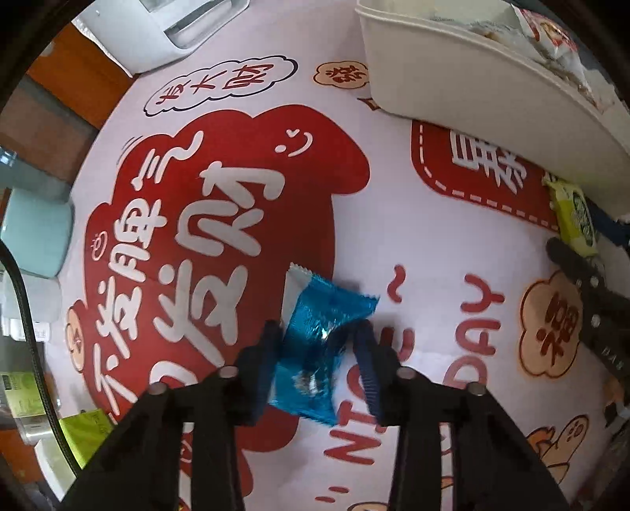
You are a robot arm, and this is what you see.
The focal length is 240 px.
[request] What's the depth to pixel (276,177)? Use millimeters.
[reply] 153 millimeters.
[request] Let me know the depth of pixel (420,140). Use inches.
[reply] Its depth is about 5.6 inches.
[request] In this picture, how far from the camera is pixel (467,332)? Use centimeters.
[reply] Around 11.6 centimeters.
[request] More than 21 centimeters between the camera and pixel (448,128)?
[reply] no
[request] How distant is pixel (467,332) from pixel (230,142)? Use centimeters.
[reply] I get 21.3 centimeters.
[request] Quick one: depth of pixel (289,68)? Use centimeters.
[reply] The depth is 17.7 centimeters.
